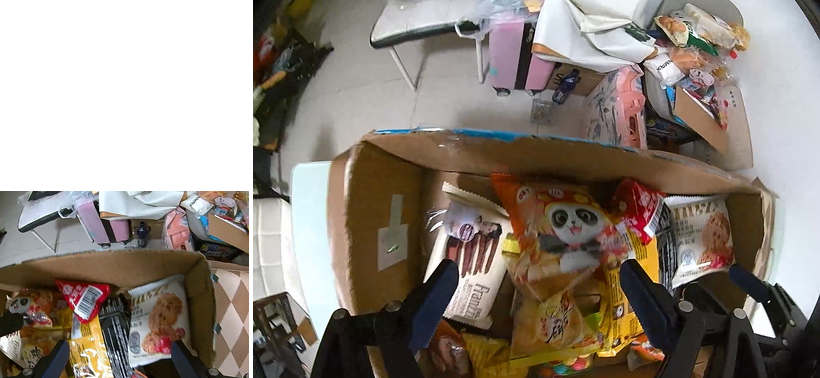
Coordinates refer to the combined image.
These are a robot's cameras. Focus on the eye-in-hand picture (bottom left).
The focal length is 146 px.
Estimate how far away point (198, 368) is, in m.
0.071
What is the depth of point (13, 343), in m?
0.188
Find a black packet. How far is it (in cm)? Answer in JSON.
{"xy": [118, 338], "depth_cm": 15.9}
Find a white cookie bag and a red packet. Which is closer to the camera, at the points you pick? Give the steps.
White cookie bag: at (158, 321), depth ≈ 13.2 cm
Red packet: at (85, 297), depth ≈ 15.7 cm
Compare the depths: 13.2 < 15.7
Answer: white cookie bag
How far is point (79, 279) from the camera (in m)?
0.158
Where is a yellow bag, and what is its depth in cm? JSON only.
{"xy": [92, 359], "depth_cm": 15.9}
